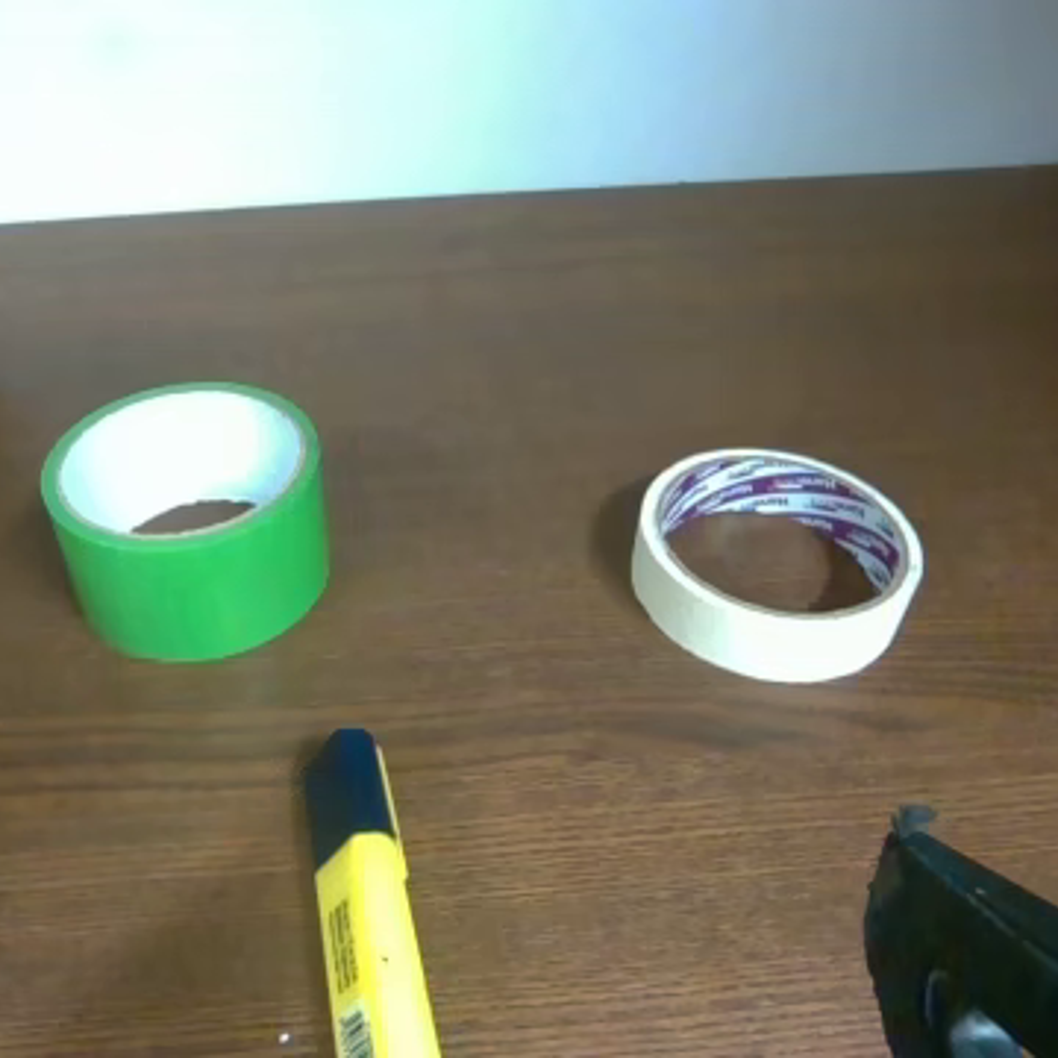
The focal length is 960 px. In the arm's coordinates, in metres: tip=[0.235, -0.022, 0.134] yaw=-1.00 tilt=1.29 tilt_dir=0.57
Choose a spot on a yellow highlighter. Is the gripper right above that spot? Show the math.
Yellow highlighter: pixel (365, 912)
Where the gripper would land: below the picture
Offset right in the picture ≈ -0.011 m
Offset up in the picture ≈ 0.062 m
Picture right, in the arm's axes = (cos(yaw), sin(yaw)) = (cos(-1.00), sin(-1.00)) = (0.540, -0.841)
Picture up, in the arm's axes = (-sin(yaw), cos(yaw)) = (0.841, 0.540)
Move = offset right × picture right + offset up × picture up = -0.011 × (0.540, -0.841) + 0.062 × (0.841, 0.540) = (0.046, 0.043) m
Target = tip + move = (0.235, -0.022) + (0.046, 0.043) = (0.281, 0.021) m
Distance to move = √(0.046² + 0.043²) = 0.063 m
Lined up (within 0.02 m)? 0.063 ≥ 0.02, so no
